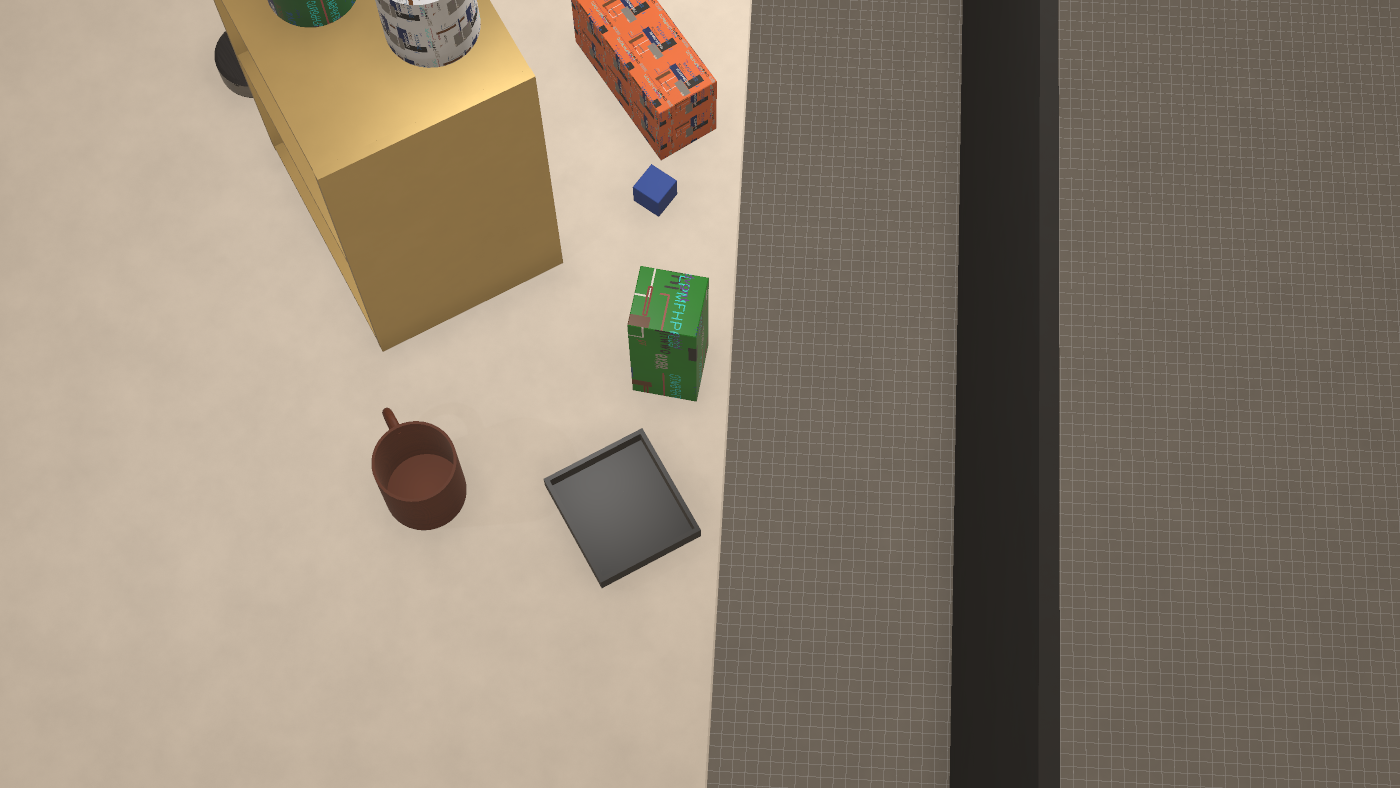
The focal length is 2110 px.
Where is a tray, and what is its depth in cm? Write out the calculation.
Position in the image: (622, 507)
Opposite edges: (572, 535), (672, 480)
Size in the image = √((672 - 572)² + (535 - 480)²) = 114 px
True size ≈ 11.8 cm
Distance = focal length · true size / size in the image = 2110 · 11.8 / 114 = 218.4 cm
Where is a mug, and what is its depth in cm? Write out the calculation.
Position in the image: (418, 473)
Opposite edges: (401, 423), (436, 528)
Size in the image = √((436 - 401)² + (528 - 423)²) = 111 px
True size ≈ 11.3 cm
Distance = focal length · true size / size in the image = 2110 · 11.3 / 111 = 214.8 cm
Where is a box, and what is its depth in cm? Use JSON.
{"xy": [648, 70], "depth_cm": 225.5}
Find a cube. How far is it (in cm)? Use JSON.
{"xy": [655, 190], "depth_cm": 228.7}
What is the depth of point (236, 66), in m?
2.341
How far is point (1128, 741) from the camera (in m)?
2.771
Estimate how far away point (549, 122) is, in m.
2.355
